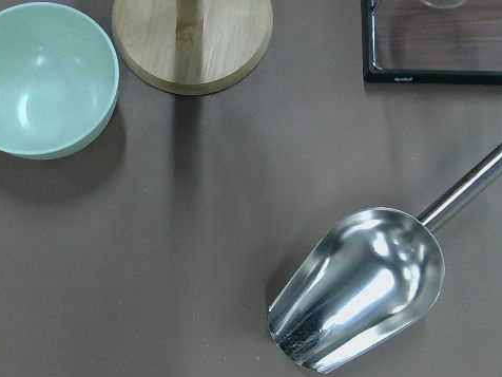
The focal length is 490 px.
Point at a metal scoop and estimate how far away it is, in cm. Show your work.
Location: (369, 280)
Edges: (372, 208), (432, 304)
Apparent span = √((432 − 372)² + (304 − 208)²) = 113 px
Actual span ≈ 8.9 cm
Distance from the camera = focal length × actual span / apparent span = 490 × 8.9 / 113 = 38.6 cm
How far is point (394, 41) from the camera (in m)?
0.456
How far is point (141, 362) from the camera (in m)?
0.412
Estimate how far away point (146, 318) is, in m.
0.419
